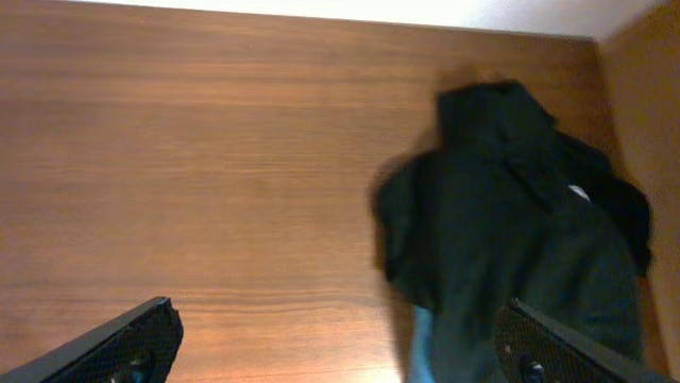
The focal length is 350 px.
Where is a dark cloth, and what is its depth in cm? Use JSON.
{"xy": [496, 237], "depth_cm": 40.7}
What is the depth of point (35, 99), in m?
0.435
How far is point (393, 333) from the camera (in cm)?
43.8
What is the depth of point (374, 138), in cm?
49.5
